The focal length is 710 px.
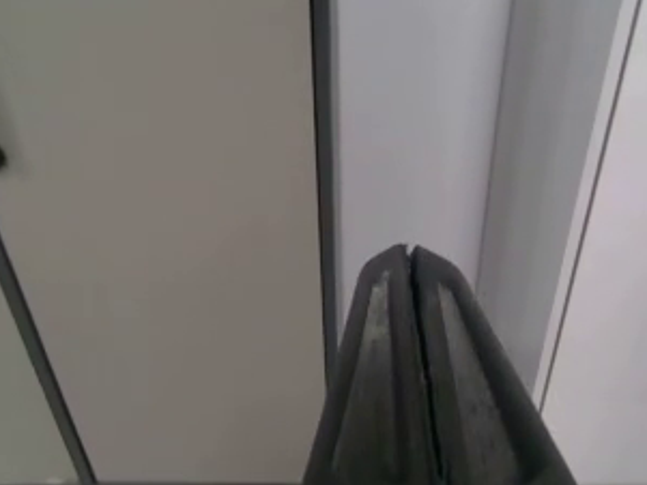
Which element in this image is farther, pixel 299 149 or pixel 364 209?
pixel 364 209

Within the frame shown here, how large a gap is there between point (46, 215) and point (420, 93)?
0.35m

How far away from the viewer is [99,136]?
0.41 m

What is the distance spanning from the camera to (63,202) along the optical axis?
44.1 cm

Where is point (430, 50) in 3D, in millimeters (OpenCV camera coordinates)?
(94, -166, 621)

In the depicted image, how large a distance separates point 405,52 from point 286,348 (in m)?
0.28

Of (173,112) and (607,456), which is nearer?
(173,112)

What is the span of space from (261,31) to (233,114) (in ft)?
0.17

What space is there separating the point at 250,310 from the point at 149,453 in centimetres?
18.6

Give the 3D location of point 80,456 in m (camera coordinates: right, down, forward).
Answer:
(-0.203, 0.179, 0.583)

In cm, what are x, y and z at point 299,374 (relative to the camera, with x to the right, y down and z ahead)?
(-1.7, 10.0, 52.3)

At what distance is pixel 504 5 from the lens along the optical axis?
1.942 ft

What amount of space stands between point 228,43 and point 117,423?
328 mm

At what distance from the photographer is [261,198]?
1.433ft

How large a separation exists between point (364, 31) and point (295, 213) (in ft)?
0.79

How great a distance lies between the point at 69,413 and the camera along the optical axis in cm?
55.3

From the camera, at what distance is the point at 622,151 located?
0.41m

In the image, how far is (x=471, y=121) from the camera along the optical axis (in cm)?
65.8

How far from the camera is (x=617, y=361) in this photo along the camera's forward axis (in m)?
0.51

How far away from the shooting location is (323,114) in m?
0.41
